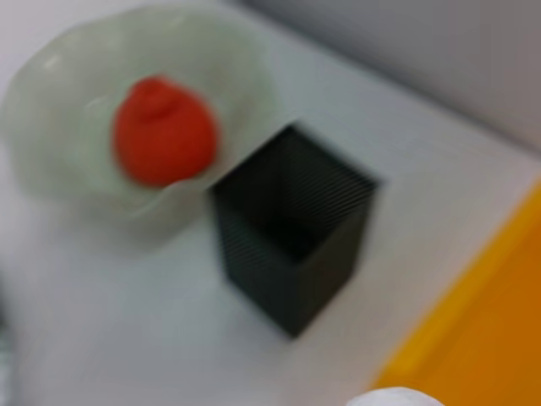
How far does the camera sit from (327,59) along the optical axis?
0.529m

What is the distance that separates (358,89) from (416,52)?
0.207ft

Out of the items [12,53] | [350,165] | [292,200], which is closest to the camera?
[350,165]

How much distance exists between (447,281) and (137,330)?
0.746ft

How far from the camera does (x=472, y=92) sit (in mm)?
476

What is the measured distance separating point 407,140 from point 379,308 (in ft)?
0.546

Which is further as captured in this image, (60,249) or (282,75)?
(282,75)

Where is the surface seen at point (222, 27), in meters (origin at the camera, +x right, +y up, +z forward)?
(-0.051, 0.169, 0.493)

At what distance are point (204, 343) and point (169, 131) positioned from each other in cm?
16.3

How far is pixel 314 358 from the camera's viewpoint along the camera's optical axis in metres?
0.349

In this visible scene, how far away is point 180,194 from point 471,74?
0.933ft

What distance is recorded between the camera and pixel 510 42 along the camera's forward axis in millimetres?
430

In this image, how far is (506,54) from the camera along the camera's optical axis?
0.438 meters

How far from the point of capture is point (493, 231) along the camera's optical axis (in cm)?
40.4

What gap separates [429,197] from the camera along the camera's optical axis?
42.3 cm

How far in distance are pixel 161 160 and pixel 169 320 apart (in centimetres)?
12.1

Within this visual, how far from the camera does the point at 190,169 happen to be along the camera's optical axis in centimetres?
41.8

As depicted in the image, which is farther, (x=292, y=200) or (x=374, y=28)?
(x=374, y=28)

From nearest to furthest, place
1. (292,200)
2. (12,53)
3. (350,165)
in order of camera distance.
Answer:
(350,165) → (292,200) → (12,53)

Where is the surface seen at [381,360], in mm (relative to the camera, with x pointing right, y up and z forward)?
(71, -105, 346)

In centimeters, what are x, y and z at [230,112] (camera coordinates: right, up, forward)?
(-4.2, 8.4, 47.2)

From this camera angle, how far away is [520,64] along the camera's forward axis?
1.428 feet

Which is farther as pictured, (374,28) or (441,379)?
(374,28)
